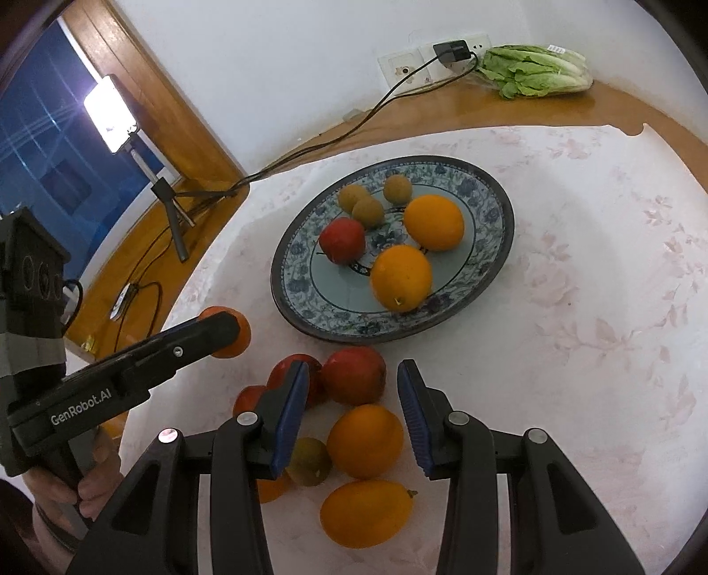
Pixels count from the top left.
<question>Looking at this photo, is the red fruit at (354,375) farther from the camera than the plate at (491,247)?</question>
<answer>No.</answer>
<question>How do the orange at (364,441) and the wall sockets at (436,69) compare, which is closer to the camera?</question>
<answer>The orange.</answer>
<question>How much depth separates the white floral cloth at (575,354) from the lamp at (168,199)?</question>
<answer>27.6 cm.</answer>
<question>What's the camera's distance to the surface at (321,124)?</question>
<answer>43.9 cm.</answer>
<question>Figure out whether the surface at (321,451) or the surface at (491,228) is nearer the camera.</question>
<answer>The surface at (321,451).</answer>
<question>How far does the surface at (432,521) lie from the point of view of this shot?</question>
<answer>8.6 cm.</answer>
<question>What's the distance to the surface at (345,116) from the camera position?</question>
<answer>43.5 cm.</answer>
